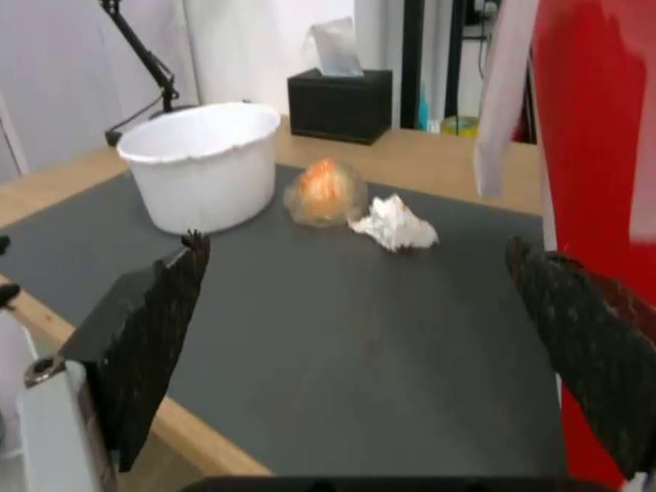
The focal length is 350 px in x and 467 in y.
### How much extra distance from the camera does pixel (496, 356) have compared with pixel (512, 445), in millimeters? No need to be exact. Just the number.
58

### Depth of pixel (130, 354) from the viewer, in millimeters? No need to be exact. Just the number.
77

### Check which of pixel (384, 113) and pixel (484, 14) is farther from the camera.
pixel (484, 14)

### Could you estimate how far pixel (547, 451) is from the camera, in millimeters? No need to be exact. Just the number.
236

